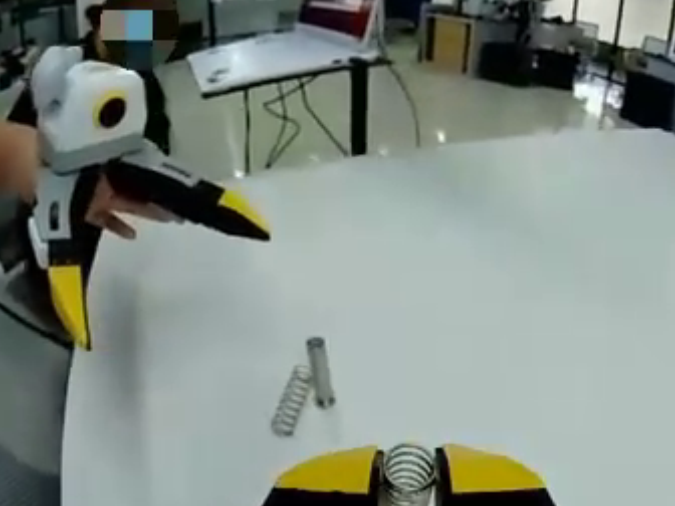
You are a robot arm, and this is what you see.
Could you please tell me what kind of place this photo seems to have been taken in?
It appears to be an indoor office or workshop space with desks and a shiny floor.
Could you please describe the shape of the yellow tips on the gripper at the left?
They are tapered, narrowing to a point at the end.
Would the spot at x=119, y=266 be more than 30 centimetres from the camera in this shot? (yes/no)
Yes
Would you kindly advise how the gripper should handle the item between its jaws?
Please hold it with gentle, steady pressure so that it doesn't get squashed or spring out of the jaws.
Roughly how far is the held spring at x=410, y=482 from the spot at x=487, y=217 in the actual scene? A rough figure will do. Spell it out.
Forty-one centimetres
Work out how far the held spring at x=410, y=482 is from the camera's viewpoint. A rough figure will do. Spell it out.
Eleven centimetres
